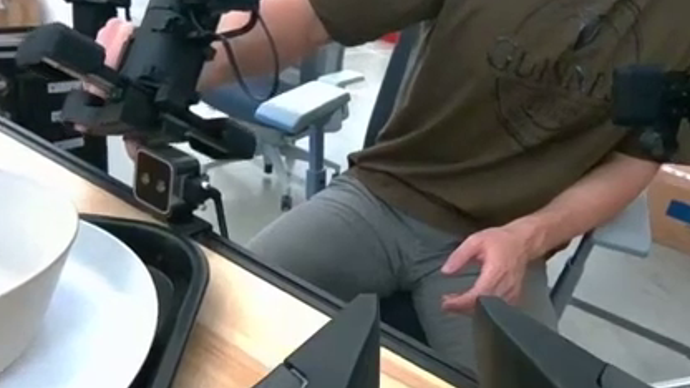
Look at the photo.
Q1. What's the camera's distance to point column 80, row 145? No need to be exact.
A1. 32 inches

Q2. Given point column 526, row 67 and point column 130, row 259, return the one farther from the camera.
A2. point column 526, row 67

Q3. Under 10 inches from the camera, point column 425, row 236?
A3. no

